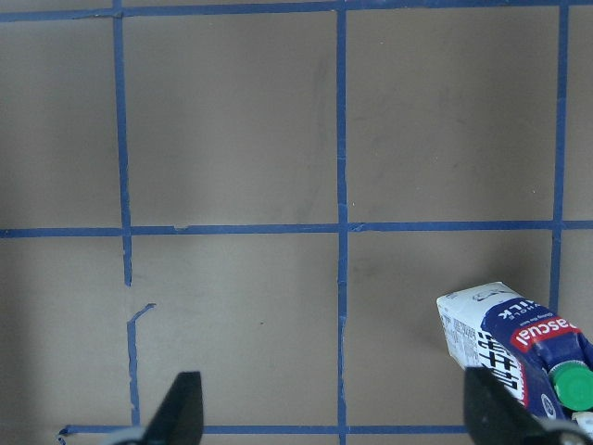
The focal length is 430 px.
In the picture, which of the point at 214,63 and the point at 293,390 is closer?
the point at 214,63

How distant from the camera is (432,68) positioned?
1.507 feet

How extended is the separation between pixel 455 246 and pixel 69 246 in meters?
0.436

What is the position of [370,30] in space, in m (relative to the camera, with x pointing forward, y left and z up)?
(0.457, -0.073, 0.202)

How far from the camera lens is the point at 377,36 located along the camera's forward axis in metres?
0.457

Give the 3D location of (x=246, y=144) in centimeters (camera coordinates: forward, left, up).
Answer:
(47.2, 6.2, 8.3)

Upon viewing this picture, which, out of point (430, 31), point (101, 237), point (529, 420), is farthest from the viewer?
point (101, 237)

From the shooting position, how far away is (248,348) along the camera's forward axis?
1.620 feet

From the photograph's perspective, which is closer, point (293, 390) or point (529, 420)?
point (529, 420)

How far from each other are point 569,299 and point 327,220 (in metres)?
0.287

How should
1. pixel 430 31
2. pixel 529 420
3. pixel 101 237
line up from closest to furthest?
pixel 529 420 → pixel 430 31 → pixel 101 237

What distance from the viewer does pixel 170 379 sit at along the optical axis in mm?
499

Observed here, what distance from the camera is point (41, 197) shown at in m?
0.483

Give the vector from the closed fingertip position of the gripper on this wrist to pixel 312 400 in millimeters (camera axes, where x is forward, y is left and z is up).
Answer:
(338, -2, -151)

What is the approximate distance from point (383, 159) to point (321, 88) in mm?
102

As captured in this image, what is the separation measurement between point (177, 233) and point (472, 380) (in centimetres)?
39.7

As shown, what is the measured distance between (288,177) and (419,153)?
14.5 centimetres

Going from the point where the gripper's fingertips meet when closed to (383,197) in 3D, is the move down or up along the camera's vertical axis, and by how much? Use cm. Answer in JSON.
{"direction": "up", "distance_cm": 8.5}

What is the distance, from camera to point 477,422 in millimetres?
136

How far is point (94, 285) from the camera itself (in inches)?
19.34

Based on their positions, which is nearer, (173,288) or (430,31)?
(430,31)

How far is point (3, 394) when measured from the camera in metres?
0.506

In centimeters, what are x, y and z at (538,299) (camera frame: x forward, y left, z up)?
(48.1, -26.7, -9.1)

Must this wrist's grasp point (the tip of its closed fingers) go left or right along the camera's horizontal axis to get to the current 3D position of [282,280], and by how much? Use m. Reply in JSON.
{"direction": "left", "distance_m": 0.033}

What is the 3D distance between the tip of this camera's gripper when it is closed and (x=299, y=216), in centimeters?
32.5

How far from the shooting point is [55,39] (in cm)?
46.5

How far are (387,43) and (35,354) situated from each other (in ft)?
1.756
